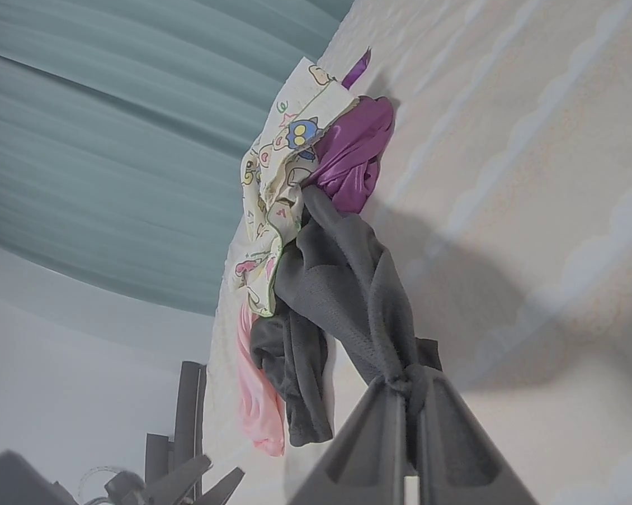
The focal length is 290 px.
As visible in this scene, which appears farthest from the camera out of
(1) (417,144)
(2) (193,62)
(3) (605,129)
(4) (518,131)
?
(2) (193,62)

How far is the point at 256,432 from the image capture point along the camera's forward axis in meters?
0.344

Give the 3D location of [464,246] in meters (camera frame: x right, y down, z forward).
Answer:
(0.082, -0.003, 0.147)

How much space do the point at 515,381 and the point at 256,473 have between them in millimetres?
458

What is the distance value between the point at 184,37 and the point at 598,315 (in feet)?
5.654

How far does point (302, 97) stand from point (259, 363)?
0.315m

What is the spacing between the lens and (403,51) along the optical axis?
11.67 inches

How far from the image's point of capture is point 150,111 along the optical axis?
4.745 feet

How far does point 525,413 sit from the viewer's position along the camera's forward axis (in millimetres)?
92

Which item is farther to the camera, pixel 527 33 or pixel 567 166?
pixel 527 33

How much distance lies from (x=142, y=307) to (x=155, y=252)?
0.688 m

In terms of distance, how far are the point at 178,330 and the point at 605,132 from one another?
2.945m

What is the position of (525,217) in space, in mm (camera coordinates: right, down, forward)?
(99, -16, 113)

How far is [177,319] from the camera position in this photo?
2627 millimetres

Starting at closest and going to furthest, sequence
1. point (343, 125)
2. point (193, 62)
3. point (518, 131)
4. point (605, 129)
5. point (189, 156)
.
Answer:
point (605, 129) → point (518, 131) → point (343, 125) → point (193, 62) → point (189, 156)

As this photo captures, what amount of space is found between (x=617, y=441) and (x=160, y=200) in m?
2.163

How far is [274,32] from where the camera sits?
47.33 inches

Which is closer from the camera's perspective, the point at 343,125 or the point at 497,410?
the point at 497,410

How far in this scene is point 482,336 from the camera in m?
0.122

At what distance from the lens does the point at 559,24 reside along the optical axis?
0.101 metres

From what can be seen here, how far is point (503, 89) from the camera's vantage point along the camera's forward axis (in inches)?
5.49

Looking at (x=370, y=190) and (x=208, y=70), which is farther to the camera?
(x=208, y=70)

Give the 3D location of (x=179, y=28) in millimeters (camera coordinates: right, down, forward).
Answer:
(-736, -1031, 1162)
